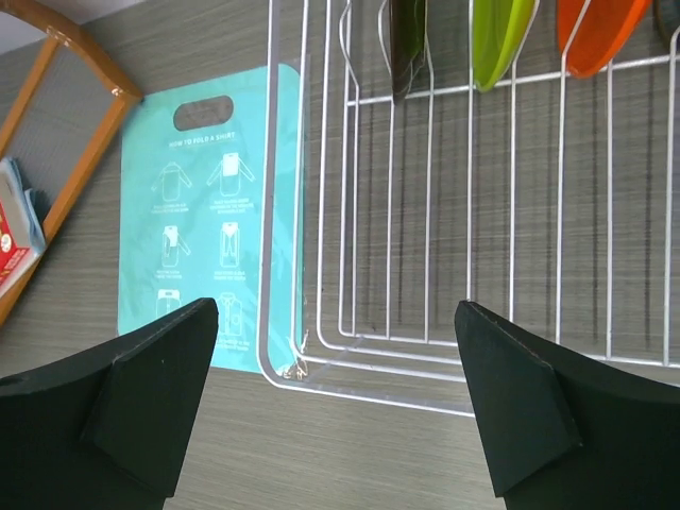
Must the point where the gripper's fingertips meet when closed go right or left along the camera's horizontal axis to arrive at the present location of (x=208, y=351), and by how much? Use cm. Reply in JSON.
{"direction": "left", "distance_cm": 4.2}

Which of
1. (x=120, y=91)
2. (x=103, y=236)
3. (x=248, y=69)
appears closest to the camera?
(x=248, y=69)

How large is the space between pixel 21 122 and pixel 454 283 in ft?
1.98

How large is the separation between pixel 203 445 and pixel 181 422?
1.188ft

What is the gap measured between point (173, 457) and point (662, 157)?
12.94 inches

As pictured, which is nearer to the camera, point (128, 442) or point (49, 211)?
point (128, 442)

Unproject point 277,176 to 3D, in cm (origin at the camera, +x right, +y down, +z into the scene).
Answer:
(-6.1, -7.5, 40.2)

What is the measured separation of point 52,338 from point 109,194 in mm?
212

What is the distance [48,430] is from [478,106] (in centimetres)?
33.5

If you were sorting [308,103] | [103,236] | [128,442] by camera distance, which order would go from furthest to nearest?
[103,236] > [308,103] > [128,442]

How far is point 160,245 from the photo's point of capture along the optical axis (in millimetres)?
464

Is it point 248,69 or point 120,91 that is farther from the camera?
point 120,91

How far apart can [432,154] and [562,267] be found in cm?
13.1

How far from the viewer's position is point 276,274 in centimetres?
39.9

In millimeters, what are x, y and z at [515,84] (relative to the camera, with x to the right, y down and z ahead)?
(133, -129, 314)

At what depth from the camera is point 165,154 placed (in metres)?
0.47

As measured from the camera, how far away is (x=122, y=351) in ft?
0.30

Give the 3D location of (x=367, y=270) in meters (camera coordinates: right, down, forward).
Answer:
(0.022, 0.014, 0.361)

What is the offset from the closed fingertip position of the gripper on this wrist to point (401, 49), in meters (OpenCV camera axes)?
(0.039, -0.143, 0.103)

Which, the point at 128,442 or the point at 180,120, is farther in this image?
the point at 180,120

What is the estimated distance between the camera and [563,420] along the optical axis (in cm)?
7.6

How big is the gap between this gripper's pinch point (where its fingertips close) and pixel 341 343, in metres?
0.23

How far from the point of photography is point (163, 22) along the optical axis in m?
0.47

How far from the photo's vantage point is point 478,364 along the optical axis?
0.12 m

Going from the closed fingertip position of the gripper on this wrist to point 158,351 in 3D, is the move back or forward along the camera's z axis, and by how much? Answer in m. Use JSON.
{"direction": "back", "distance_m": 0.047}

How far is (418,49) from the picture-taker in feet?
0.85

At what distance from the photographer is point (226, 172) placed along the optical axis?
16.87 inches
